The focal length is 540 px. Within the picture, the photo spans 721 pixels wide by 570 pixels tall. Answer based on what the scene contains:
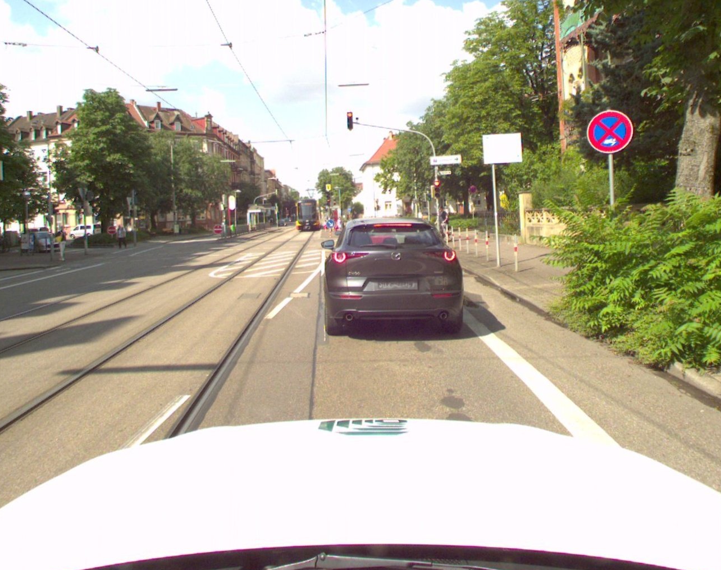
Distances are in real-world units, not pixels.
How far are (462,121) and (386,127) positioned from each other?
1112 cm

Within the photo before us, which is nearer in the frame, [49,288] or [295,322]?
[295,322]

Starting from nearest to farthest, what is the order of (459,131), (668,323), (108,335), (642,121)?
(668,323)
(108,335)
(642,121)
(459,131)

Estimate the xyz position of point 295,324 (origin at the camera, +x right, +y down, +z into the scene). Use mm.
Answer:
(-920, 520, 7813)

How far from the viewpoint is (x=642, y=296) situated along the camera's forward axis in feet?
21.0

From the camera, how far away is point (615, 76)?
36.1ft

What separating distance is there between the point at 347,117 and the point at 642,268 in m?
20.9

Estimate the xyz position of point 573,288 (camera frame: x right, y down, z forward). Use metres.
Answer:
(2.64, 0.02, 6.83)

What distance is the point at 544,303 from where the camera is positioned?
9057mm

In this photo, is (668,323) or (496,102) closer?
(668,323)

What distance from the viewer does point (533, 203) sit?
19972 millimetres

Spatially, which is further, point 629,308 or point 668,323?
point 629,308

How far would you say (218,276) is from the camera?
48.8ft

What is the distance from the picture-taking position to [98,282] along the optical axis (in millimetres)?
15734

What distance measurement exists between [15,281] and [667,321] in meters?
19.6

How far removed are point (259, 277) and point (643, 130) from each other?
386 inches

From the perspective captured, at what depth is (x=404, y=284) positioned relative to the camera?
21.9 ft

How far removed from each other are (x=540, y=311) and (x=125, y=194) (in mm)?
47942

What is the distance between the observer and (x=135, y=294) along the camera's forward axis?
475 inches

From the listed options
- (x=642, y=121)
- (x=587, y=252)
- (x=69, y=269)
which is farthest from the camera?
(x=69, y=269)

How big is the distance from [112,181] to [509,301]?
4572 centimetres

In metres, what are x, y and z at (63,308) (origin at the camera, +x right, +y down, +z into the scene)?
(-5.68, 0.39, 10.52)

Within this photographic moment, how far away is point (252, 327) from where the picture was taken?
7.64 metres
